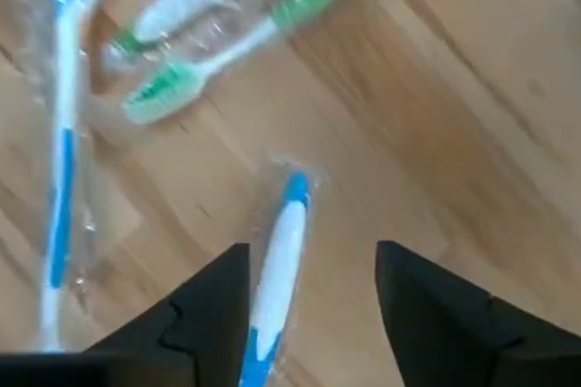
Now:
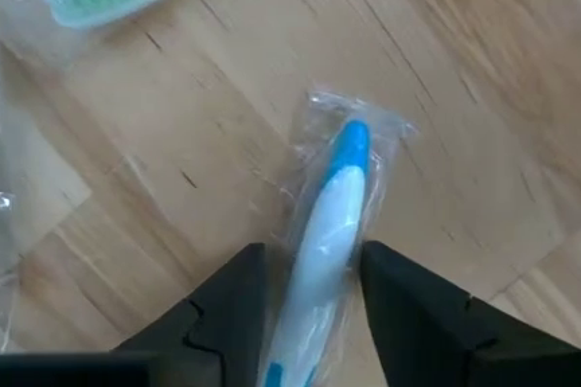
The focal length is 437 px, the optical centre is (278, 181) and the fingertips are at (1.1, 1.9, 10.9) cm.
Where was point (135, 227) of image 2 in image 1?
[171, 242]
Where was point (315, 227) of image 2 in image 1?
[275, 239]
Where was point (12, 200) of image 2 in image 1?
[96, 225]
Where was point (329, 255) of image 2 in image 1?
[284, 256]
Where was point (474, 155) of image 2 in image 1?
[379, 190]
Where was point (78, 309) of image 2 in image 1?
[133, 295]
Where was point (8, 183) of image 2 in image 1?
[95, 214]
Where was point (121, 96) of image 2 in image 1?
[164, 160]
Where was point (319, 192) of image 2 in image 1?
[277, 218]
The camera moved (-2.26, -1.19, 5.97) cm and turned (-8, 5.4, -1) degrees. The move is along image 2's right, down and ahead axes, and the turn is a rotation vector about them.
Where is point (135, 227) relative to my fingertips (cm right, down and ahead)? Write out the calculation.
In image 1: (171, 242)
Lens distortion: small
Without the rotation = (171, 242) rotated by (8, -5.4, 1) degrees = (127, 179)
Parallax in y = 179 - 227 = -48 px
Pixels from centre = 179 - 181 = -2 px
Depth = (focal length * move down - pixels from centre * move ahead) / parallax = (437 * (-1.19) - (-2) * 5.97) / (-48) = (-520.03 - (-11.94)) / (-48) = -508.09 / (-48) = 10.6 cm
Right of the camera = (x - centre x) * depth / focal length = (135 - 278) * 10.6 / 437 = -3.5 cm
Down from the camera = (y - centre y) * depth / focal length = (227 - 181) * 10.6 / 437 = 1.1 cm
From the fingertips = (right, down, depth) - fingertips = (-3.5, 1.1, 10.6) - (1.1, 1.9, 10.9) = (-4.6, -0.8, -0.3) cm
Would closing now pinch that exact spot? maybe
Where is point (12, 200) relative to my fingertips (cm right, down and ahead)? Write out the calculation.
In image 1: (96, 225)
Lens distortion: small
Without the rotation = (96, 225) rotated by (8, -5.4, 1) degrees = (46, 161)
Parallax in y = 161 - 200 = -39 px
Pixels from centre = 161 - 181 = -20 px
Depth = (focal length * move down - pixels from centre * move ahead) / parallax = (437 * (-1.19) - (-20) * 5.97) / (-39) = (-520.03 - (-119.4)) / (-39) = -400.63 / (-39) = 10.3 cm
Right of the camera = (x - centre x) * depth / focal length = (12 - 278) * 10.3 / 437 = -6.3 cm
Down from the camera = (y - centre y) * depth / focal length = (200 - 181) * 10.3 / 437 = 0.4 cm
From the fingertips = (right, down, depth) - fingertips = (-6.3, 0.4, 10.3) - (1.1, 1.9, 10.9) = (-7.4, -1.5, -0.6) cm
Would closing now pinch that exact spot? no
